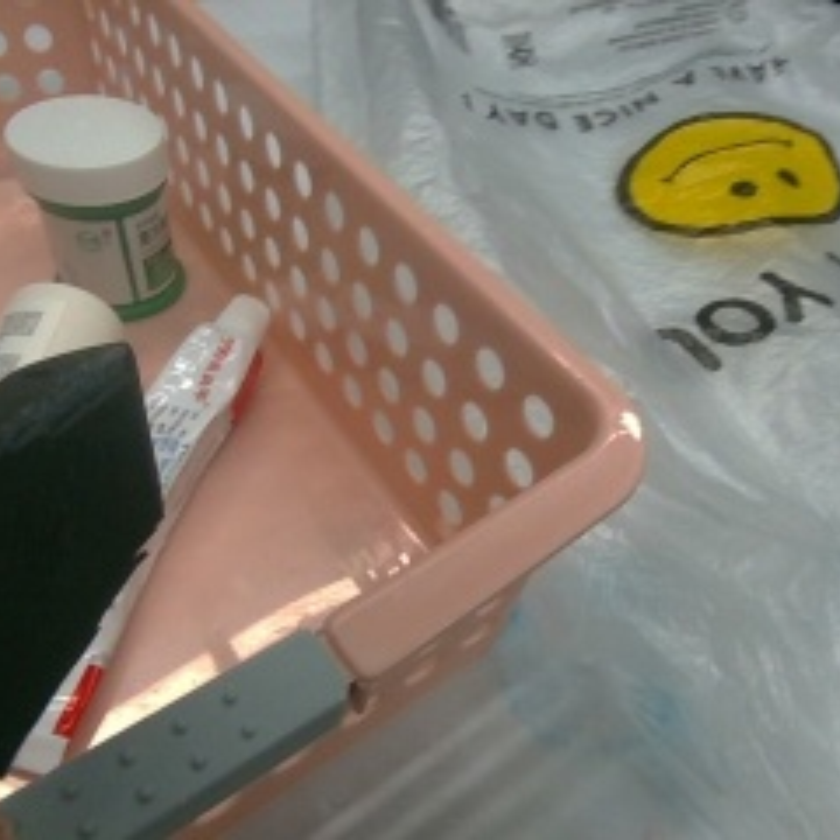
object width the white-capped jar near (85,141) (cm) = 3.5
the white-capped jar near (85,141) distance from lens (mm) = 206
